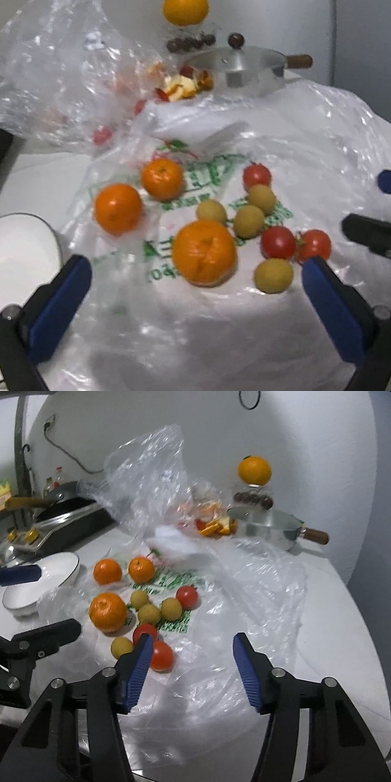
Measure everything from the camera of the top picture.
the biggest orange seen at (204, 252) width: 43mm
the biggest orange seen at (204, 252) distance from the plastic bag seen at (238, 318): 53mm
